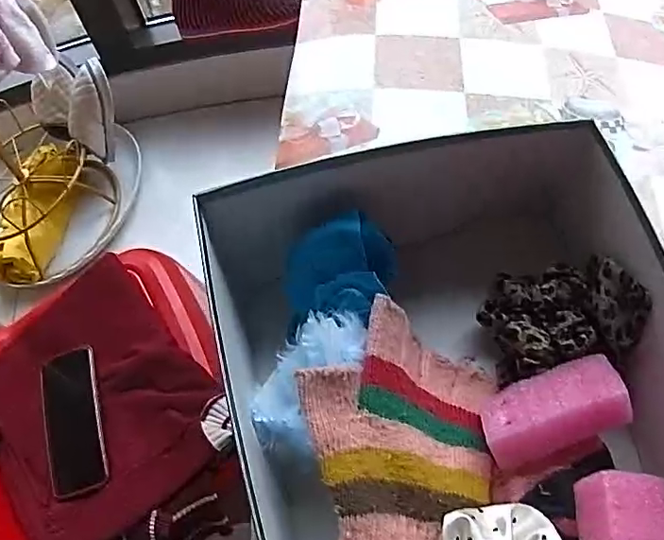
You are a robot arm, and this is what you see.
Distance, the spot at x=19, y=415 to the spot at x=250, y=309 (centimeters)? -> Roughly 41.1 cm.
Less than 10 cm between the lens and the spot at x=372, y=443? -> Nope.
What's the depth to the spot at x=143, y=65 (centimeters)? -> Roughly 106.4 cm.
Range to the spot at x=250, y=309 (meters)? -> Roughly 0.345 m.
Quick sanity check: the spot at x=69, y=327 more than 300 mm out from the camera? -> Yep.
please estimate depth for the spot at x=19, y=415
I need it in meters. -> Roughly 0.583 m.
